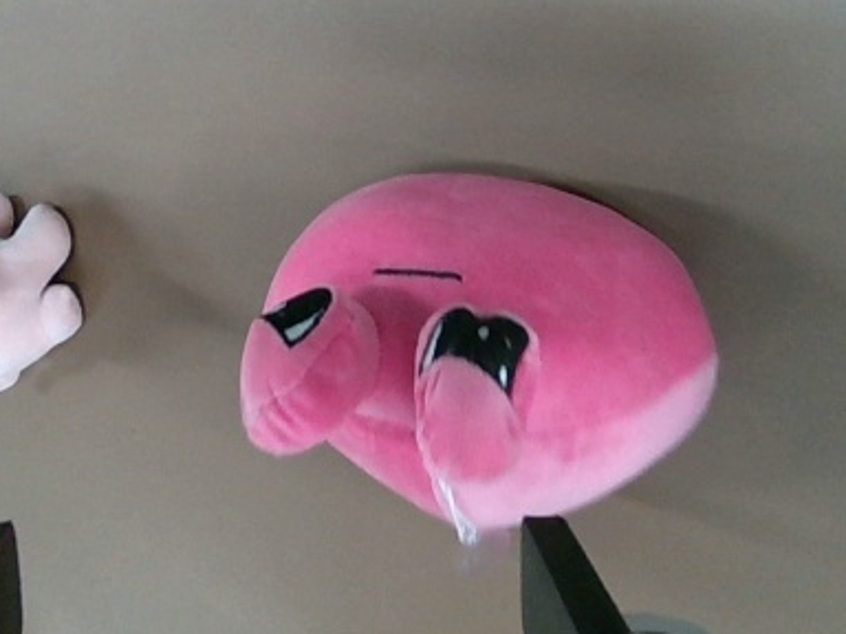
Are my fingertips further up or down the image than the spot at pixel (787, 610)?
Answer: up
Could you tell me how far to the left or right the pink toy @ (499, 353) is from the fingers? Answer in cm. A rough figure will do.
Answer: 6 cm to the right
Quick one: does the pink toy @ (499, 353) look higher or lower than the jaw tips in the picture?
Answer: higher
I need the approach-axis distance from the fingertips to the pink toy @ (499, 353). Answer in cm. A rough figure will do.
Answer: 9 cm
